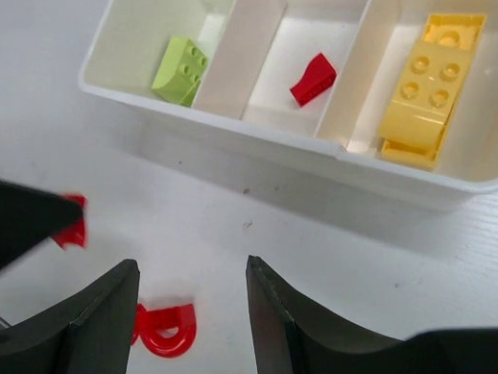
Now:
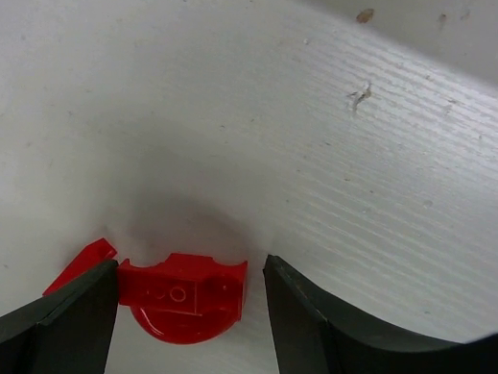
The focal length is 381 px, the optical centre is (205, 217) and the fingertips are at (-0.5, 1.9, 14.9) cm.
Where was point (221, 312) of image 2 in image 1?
[188, 331]
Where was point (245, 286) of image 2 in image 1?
[196, 316]
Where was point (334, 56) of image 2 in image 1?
[234, 208]
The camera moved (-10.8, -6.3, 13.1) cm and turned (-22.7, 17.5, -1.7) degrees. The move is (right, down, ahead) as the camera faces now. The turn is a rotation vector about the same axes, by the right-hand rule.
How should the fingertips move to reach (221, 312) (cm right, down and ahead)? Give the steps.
In image 1: (188, 331)
Lens distortion: small
With the camera's turn undone = (188, 331) rotated by (22.7, -17.5, 1.7) degrees = (66, 175)
Disparity in x = 66 − 221 = -155 px
Pixels from centre = 66 − 205 = -139 px
Depth = (focal length × move right − pixels from centre × move ahead) ÷ disparity = (381 × (-10.8) − (-139) × 13.1) ÷ (-155) = (-4114.8 − (-1820.9)) ÷ (-155) = -2293.9 ÷ (-155) = 14.8 cm
Right of the camera = (x − centre x) × depth ÷ focal length = (221 − 205) × 14.8 ÷ 381 = 0.6 cm
Down from the camera = (y − centre y) × depth ÷ focal length = (312 − 217) × 14.8 ÷ 381 = 3.7 cm
From the fingertips = (right, down, depth) − fingertips = (0.6, 3.7, 14.8) − (-0.5, 1.9, 14.9) = (1.1, 1.8, -0.1) cm
Would closing now pinch that exact spot? maybe
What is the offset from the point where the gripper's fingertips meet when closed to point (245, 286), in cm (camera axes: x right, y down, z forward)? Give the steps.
In image 1: (196, 316)
Lens distortion: small
With the camera's turn undone = (196, 316) rotated by (22.7, -17.5, 1.7) degrees = (74, 160)
Disparity in x = 74 − 245 = -171 px
Pixels from centre = 74 − 205 = -131 px
Depth = (focal length × move right − pixels from centre × move ahead) ÷ disparity = (381 × (-10.8) − (-131) × 13.1) ÷ (-171) = (-4114.8 − (-1716.1)) ÷ (-171) = -2398.7 ÷ (-171) = 14.0 cm
Right of the camera = (x − centre x) × depth ÷ focal length = (245 − 205) × 14.0 ÷ 381 = 1.5 cm
Down from the camera = (y − centre y) × depth ÷ focal length = (286 − 217) × 14.0 ÷ 381 = 2.5 cm
From the fingertips = (right, down, depth) − fingertips = (1.5, 2.5, 14.0) − (-0.5, 1.9, 14.9) = (2.0, 0.6, -0.9) cm
Would closing now pinch that exact spot? yes
